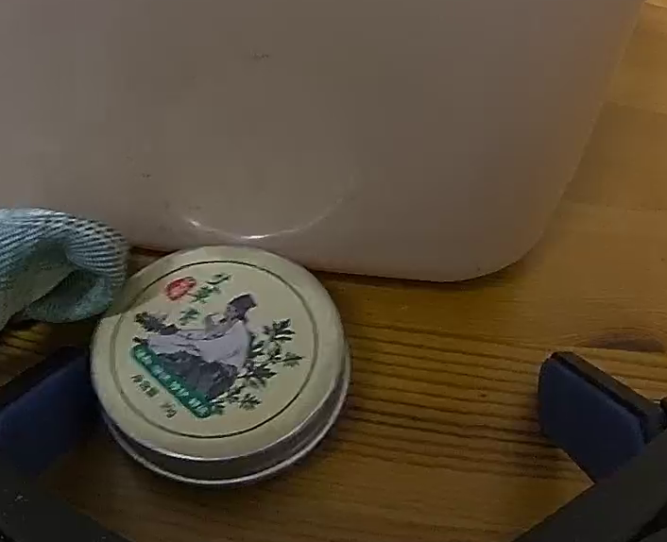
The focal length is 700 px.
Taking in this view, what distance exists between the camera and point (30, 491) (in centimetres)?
7.1

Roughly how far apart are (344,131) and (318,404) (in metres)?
0.051

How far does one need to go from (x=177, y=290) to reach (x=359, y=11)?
0.074 m

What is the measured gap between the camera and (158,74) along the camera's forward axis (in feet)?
0.386

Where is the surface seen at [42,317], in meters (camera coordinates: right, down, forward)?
(-0.065, 0.012, 0.149)

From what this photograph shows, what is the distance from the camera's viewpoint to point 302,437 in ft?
0.444

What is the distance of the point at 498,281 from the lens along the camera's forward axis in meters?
0.179

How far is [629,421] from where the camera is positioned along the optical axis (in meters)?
0.101

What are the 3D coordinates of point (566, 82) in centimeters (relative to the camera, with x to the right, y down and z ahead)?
(4.1, -3.3, 11.7)

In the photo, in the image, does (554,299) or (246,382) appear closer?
(246,382)

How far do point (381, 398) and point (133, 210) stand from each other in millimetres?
70

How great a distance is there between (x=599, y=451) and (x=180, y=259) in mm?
95

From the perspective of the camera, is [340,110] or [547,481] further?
[547,481]

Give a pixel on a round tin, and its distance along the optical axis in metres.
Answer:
(220,360), 0.138 metres

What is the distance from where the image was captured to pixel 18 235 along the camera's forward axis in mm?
130

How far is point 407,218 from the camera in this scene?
0.482 feet

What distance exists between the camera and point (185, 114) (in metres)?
0.126
